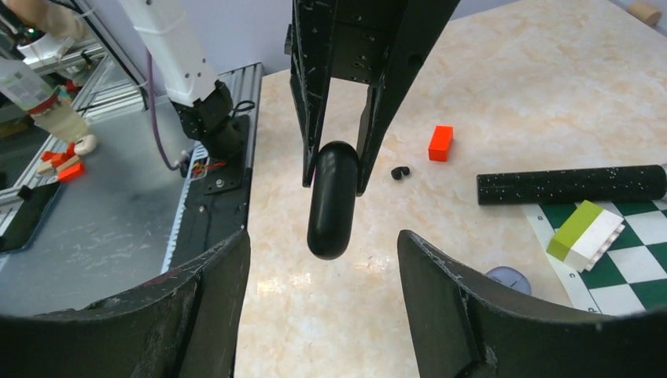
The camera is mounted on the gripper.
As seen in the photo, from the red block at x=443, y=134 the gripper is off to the left.
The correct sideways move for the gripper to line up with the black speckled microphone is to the right.
